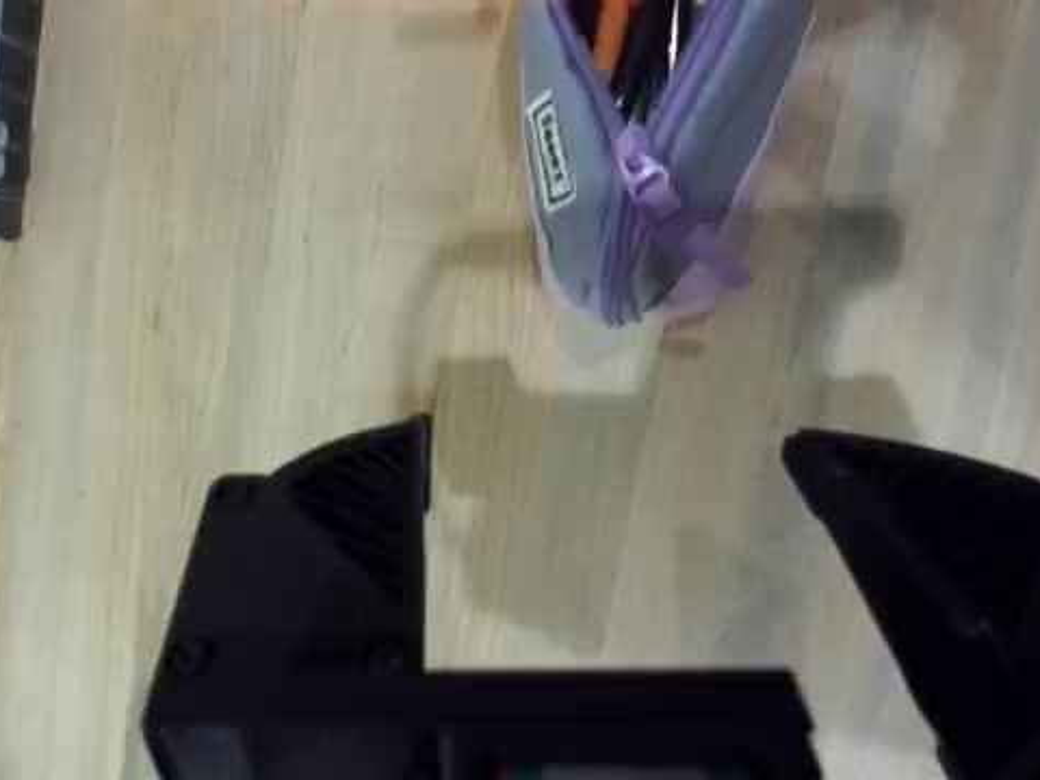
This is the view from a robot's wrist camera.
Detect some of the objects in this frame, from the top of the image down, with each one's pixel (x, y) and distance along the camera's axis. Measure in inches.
black pen: [644, 53], 11.0 in
purple gray pencil case: [631, 219], 9.7 in

